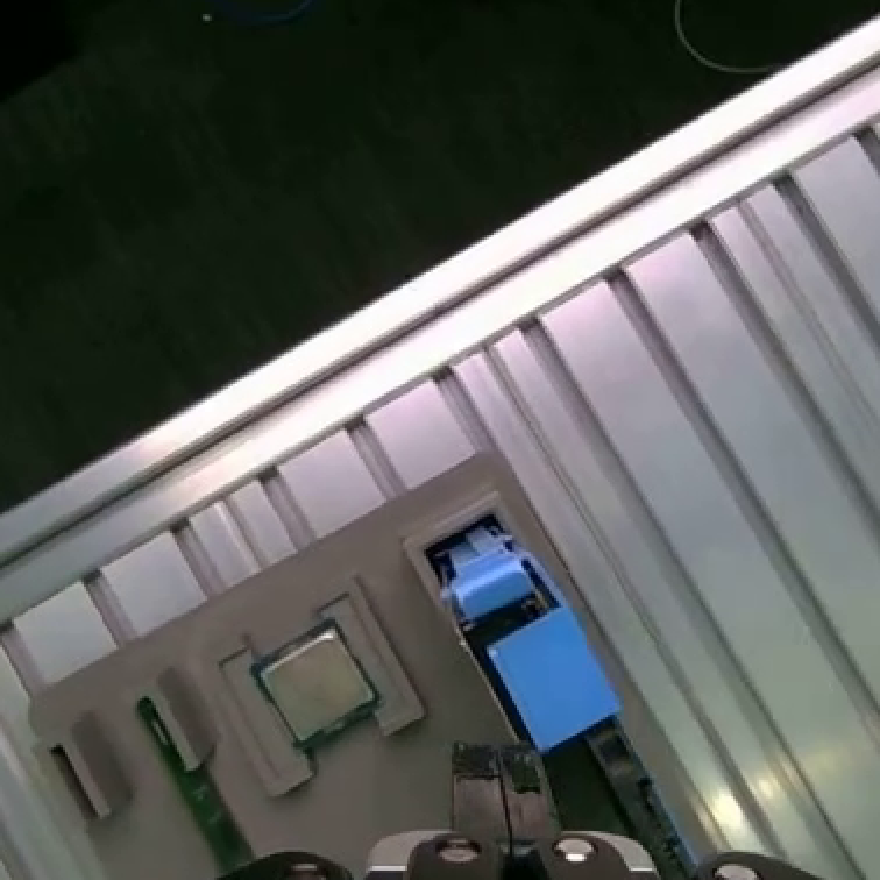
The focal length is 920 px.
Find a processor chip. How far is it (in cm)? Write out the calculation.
Position in the image: (315, 685)
Endpoints: (292, 646), (342, 727)
Size in pixels = √((342 - 292)² + (727 - 646)²) = 95 px
Physical size ≈ 3.5 cm
Distance from the camera = focal length · physical size / size in pixels = 920 · 3.5 / 95 = 33.9 cm
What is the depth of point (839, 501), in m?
0.365
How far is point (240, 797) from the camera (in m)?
0.349
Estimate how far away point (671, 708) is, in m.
0.360
